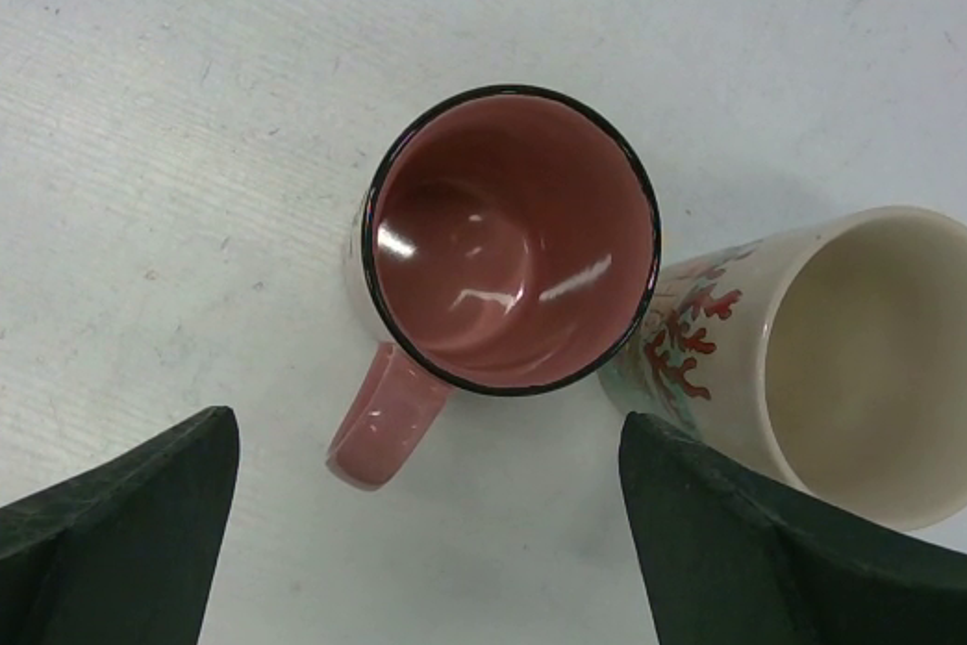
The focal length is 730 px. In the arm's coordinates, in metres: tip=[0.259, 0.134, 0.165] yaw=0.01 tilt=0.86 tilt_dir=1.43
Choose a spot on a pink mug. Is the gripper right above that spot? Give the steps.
Pink mug: at (512, 243)
Going straight down, the gripper lands at: (396, 394)
Offset right in the image: about 0.061 m
Offset up in the image: about 0.054 m
Image right, in the arm's axes = (cos(yaw), sin(yaw)) = (cos(0.01), sin(0.01)) = (1.000, 0.010)
Image up, in the arm's axes = (-sin(yaw), cos(yaw)) = (-0.010, 1.000)
Move = offset right * image right + offset up * image up = 0.061 * (1.000, 0.010) + 0.054 * (-0.010, 1.000) = (0.060, 0.055) m
New position = tip + move = (0.259, 0.134) + (0.060, 0.055) = (0.319, 0.189) m
Distance to move = sqrt(0.060^2 + 0.055^2) = 0.081 m
Lined up (within 0.02 m)? 0.081 >= 0.02, so no
